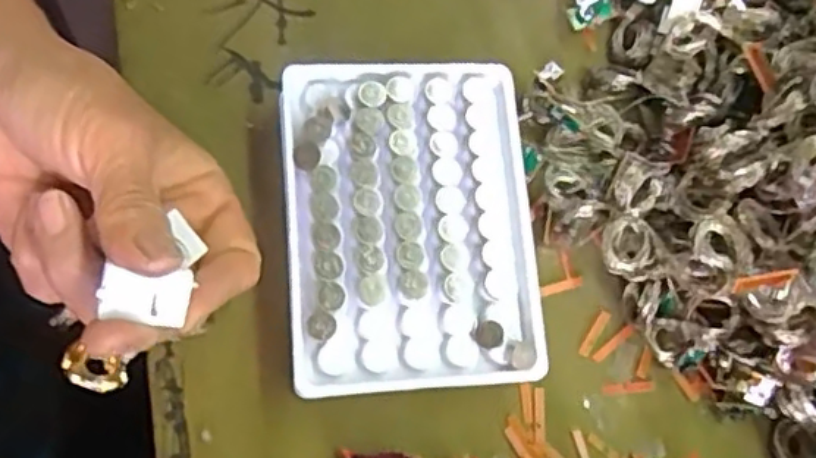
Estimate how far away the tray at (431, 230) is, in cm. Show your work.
Edge pixels: (414, 64), (414, 390)
Actual span ≈ 12.9 cm
Span in pixels = 390 - 64 = 326 px
Focal length ≈ 820 px
Distance = focal length · actual span / span in pixels = 820 · 12.9 / 326 = 32.4 cm
